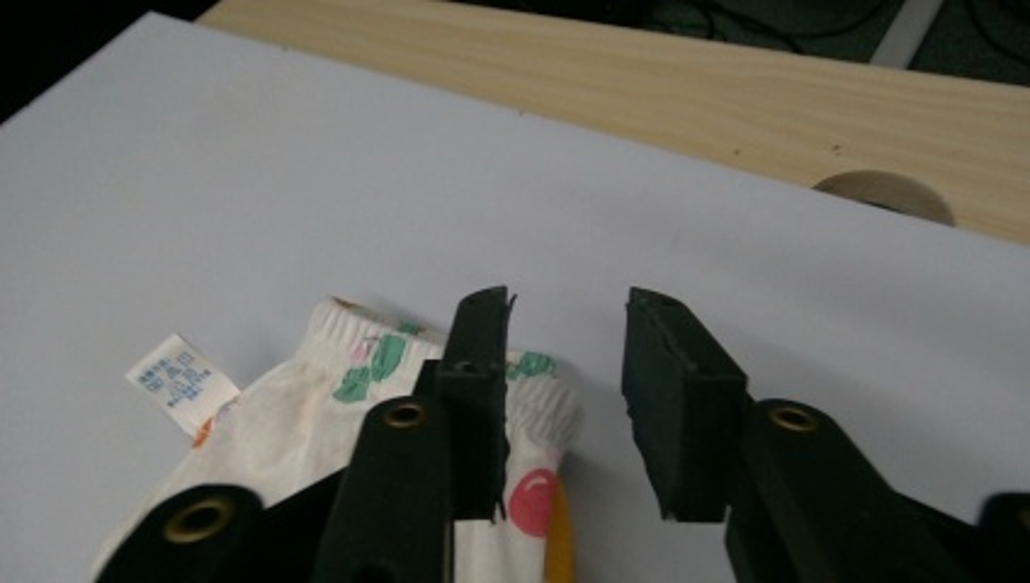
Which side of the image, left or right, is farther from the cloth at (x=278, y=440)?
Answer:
Right.
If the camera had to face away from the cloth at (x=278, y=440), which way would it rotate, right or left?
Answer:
Right.
